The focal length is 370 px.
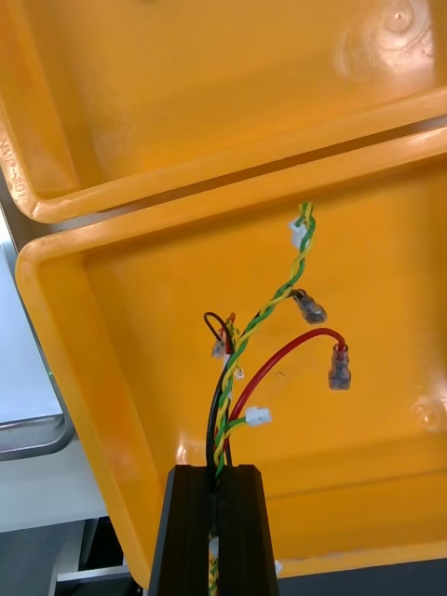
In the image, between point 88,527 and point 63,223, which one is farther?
point 88,527

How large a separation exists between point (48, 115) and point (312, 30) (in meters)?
0.20

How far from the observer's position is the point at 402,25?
24.9 centimetres

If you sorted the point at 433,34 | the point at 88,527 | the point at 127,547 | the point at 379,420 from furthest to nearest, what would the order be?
the point at 88,527, the point at 379,420, the point at 127,547, the point at 433,34

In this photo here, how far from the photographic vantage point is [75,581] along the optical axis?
61.5 centimetres

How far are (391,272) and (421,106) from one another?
0.12 meters

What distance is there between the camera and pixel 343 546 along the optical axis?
0.950 feet

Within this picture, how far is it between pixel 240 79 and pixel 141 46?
0.08 meters

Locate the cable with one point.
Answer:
[245, 340]

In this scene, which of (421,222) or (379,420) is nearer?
(421,222)

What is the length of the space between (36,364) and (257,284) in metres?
0.21

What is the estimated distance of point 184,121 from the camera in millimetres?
273

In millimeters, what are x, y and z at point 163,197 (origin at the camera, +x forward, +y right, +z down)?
(232, -33, -63)

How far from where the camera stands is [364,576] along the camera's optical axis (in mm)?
357

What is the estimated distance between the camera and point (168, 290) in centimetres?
30.7

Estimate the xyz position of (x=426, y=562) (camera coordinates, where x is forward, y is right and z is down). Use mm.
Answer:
(344, 200, 251)

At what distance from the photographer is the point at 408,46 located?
0.25 meters

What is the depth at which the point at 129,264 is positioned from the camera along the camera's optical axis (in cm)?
30.3
